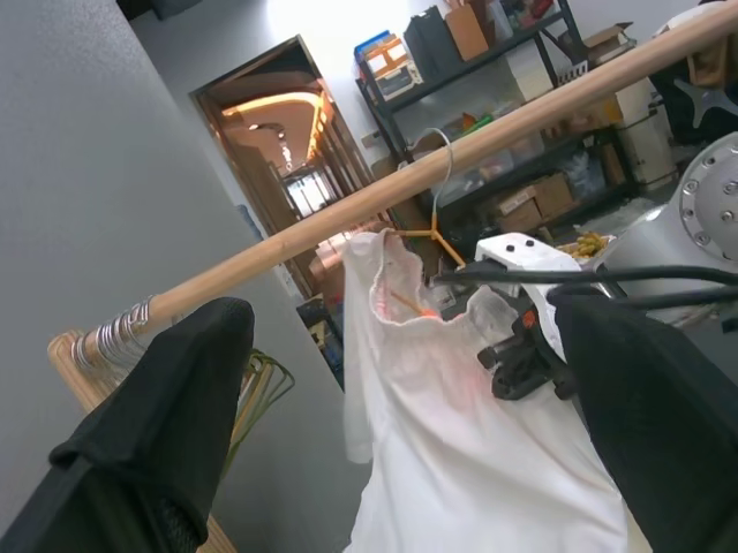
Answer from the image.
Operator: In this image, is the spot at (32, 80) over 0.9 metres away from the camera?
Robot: no
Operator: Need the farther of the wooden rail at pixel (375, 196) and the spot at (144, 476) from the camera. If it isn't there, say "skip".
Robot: wooden rail at pixel (375, 196)
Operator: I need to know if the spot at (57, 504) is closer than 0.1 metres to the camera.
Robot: yes
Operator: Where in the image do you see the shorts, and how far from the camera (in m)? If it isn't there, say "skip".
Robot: skip
